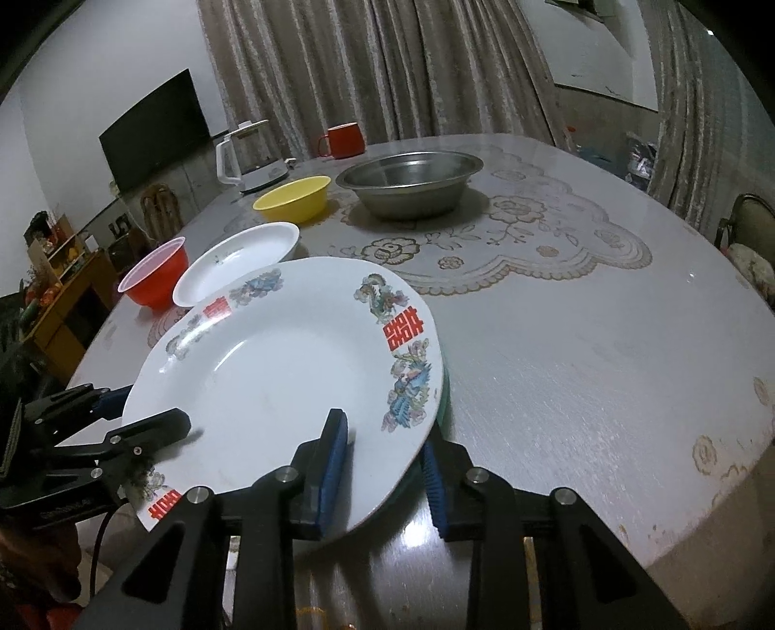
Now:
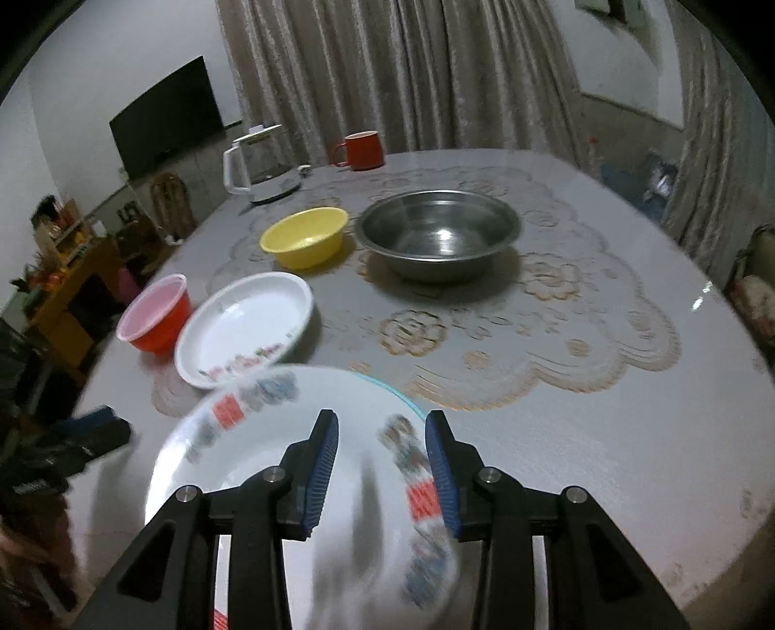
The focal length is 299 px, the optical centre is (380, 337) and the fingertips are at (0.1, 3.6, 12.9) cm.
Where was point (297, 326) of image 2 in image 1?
[285, 251]
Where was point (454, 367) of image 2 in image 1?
[430, 268]
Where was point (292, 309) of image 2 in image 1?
[282, 246]
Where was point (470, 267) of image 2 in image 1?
[440, 199]
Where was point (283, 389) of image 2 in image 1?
[270, 283]
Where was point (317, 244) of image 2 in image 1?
[304, 200]
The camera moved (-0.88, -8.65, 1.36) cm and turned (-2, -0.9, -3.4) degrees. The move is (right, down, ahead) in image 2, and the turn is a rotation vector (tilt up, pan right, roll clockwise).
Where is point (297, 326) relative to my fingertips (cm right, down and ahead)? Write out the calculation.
In image 1: (285, 251)
Lens distortion: small
Without the rotation = (285, 251) rotated by (2, 0.9, 3.4) degrees = (295, 235)
Parallax in y = 235 - 326 = -91 px
Pixels from centre = 235 - 337 = -102 px
Depth = (focal length × move down - pixels from centre × move ahead) / parallax = (299 × (-8.65) - (-102) × 1.36) / (-91) = (-2586.35 - (-138.72)) / (-91) = -2447.63 / (-91) = 26.9 cm
Right of the camera ≈ -7.7 cm
Down from the camera ≈ -1.1 cm
Offset = (right, down, depth) - fingertips = (-7.7, -1.1, 26.9) - (0.1, 3.6, 12.9) = (-7.8, -4.7, 14.0) cm
Between the fingers? no
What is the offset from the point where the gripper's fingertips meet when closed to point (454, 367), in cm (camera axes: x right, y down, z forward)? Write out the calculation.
In image 1: (430, 268)
Lens distortion: small
Without the rotation = (430, 268) rotated by (2, 0.9, 3.4) degrees = (440, 260)
Parallax in y = 260 - 367 = -107 px
Pixels from centre = 260 - 337 = -77 px
Depth = (focal length × move down - pixels from centre × move ahead) / parallax = (299 × (-8.65) - (-77) × 1.36) / (-107) = (-2586.35 - (-104.72)) / (-107) = -2481.63 / (-107) = 23.2 cm
Right of the camera ≈ 5.9 cm
Down from the camera ≈ 2.4 cm
Offset = (right, down, depth) - fingertips = (5.9, 2.4, 23.2) - (0.1, 3.6, 12.9) = (5.8, -1.2, 10.3) cm
Between the fingers? no
